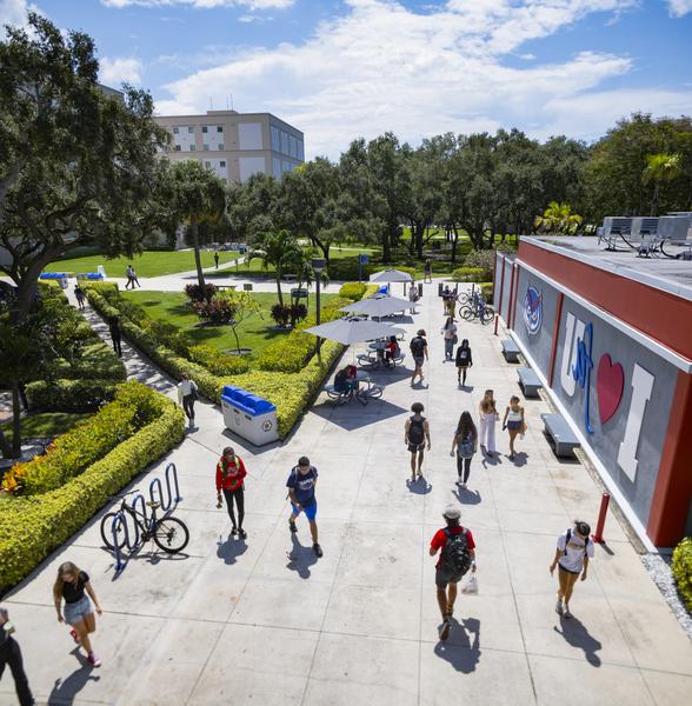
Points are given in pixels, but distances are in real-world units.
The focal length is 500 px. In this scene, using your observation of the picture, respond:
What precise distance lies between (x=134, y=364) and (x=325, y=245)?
93.5 feet

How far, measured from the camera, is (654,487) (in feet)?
25.5

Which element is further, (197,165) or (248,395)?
(197,165)

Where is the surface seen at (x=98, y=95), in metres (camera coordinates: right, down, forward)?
(-8.31, -8.62, 16.61)

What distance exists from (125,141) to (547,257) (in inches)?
610

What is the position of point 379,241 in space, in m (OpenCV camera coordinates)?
(3.05, -10.13, 45.09)

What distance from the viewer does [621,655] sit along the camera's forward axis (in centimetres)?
592

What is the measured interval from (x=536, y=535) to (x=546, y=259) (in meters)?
10.1

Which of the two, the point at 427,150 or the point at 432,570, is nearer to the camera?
the point at 432,570

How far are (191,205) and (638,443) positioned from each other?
25.8 m

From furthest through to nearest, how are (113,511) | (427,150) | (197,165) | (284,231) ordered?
(427,150) → (197,165) → (284,231) → (113,511)

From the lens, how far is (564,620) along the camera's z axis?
21.2ft

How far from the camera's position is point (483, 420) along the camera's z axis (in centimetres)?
1059

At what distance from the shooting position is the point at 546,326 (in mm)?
15430

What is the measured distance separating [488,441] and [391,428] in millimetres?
2588

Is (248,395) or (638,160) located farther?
(638,160)

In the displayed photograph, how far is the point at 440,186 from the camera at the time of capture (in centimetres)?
4778

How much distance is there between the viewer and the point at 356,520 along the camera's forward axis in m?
8.65

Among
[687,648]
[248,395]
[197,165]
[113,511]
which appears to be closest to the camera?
[687,648]

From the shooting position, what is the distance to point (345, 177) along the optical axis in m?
44.3

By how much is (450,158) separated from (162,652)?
49.5 meters

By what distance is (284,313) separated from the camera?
2322cm

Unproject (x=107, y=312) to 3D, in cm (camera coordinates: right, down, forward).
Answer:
(-1235, -210, 2566)
